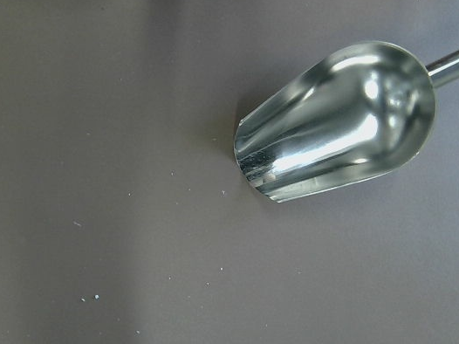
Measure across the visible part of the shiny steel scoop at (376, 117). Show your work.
Real span ≈ 9.7 cm
Edge pixels: (342, 48), (400, 165)
Apparent span = √((400 - 342)² + (165 - 48)²) = 131 px
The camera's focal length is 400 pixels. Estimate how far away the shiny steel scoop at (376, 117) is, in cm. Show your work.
Depth = focal length · real span / apparent span = 400 · 9.7 / 131 = 29.6 cm
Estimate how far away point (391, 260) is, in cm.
34.1
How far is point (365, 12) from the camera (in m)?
0.33
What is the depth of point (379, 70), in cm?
29.8
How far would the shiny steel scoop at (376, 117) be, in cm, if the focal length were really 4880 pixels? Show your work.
Depth = focal length · real span / apparent span = 4880 · 9.7 / 131 = 361.3 cm
